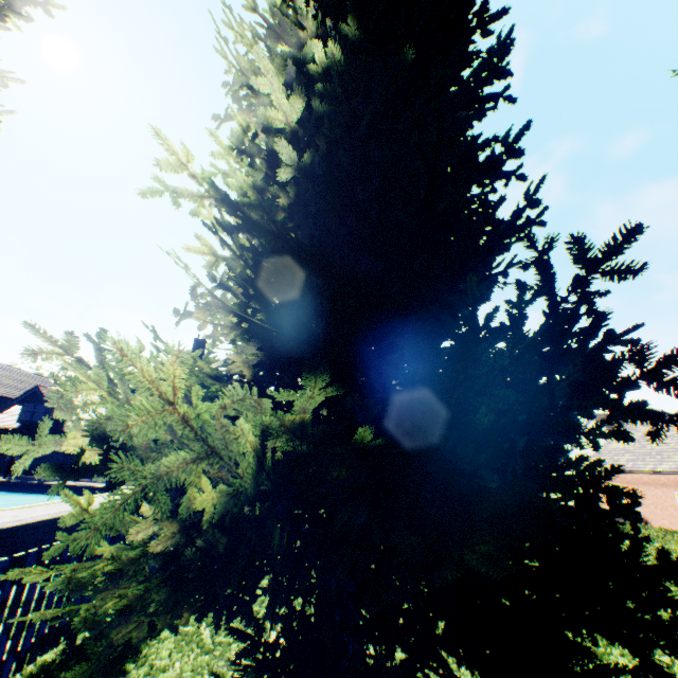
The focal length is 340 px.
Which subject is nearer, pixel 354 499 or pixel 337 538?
pixel 354 499

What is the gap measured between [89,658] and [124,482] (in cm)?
437

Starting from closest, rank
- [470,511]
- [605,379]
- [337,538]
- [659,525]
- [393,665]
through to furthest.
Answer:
[605,379], [393,665], [470,511], [337,538], [659,525]

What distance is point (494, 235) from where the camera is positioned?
134 inches

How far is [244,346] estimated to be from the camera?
3.34 metres

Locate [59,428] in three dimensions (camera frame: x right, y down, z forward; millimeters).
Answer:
(-22850, 7328, 27750)

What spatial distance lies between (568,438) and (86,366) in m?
3.23

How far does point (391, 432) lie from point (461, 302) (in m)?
1.15

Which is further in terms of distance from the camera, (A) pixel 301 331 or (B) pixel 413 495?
(A) pixel 301 331

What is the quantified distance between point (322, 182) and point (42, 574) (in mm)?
3319

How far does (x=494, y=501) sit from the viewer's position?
2.49 metres

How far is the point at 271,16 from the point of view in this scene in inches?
150

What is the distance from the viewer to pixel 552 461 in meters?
2.43

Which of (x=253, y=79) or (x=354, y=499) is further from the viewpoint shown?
(x=253, y=79)

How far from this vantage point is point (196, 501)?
1.50m

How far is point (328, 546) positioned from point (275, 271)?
8.30 feet

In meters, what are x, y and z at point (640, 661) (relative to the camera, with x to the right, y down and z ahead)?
(1.65, 1.77, 1.86)

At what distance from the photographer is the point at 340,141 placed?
2666 mm

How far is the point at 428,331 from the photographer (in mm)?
3582

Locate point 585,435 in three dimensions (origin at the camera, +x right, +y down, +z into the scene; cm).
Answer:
(172, 68, 237)

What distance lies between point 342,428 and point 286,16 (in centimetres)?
515

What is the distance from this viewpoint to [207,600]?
5.01 ft

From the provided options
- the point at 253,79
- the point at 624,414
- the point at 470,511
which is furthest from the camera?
the point at 253,79
